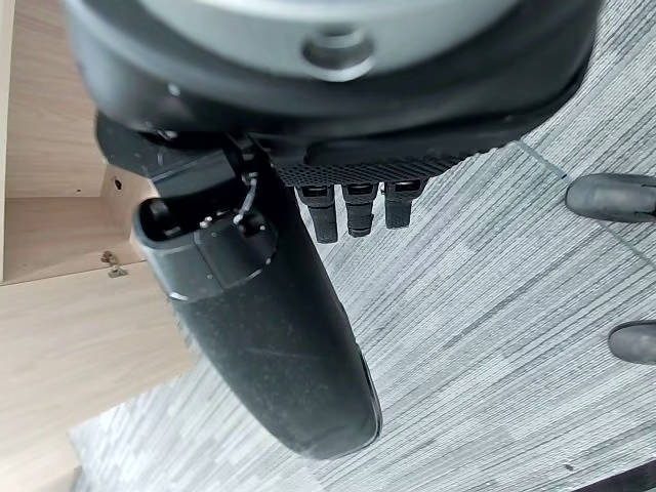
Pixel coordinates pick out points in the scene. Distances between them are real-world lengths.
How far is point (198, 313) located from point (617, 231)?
0.619m

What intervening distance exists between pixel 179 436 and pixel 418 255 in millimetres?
1449

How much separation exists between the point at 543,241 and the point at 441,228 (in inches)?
6.56

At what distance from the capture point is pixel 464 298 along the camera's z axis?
0.607 m

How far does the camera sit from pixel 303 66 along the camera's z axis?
47 millimetres

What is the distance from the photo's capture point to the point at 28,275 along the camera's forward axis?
0.872 metres

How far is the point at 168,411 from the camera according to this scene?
1.462 metres

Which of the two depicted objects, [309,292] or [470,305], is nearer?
[309,292]

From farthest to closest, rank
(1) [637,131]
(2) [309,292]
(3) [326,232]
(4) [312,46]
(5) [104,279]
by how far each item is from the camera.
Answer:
1. (5) [104,279]
2. (1) [637,131]
3. (3) [326,232]
4. (2) [309,292]
5. (4) [312,46]

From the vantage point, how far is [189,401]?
4.382 ft

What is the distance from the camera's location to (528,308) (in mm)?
552

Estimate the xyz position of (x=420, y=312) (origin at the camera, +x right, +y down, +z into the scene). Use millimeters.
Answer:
(205, 120, 663)

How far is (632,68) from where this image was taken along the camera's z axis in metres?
0.423

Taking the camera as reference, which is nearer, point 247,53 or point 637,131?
point 247,53

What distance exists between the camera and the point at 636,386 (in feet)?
1.594

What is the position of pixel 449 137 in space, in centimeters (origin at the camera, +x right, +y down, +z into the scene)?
(2.5, -2.3, 6.2)

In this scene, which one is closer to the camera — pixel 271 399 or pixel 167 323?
pixel 271 399

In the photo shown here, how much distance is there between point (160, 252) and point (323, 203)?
0.277ft

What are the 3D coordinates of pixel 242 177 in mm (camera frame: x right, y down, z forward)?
(-17, -16, 63)

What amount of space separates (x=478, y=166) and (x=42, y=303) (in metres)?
1.137

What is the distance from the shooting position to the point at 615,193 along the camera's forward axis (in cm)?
45.9

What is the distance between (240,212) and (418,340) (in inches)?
26.93

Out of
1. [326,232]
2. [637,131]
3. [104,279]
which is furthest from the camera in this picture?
[104,279]
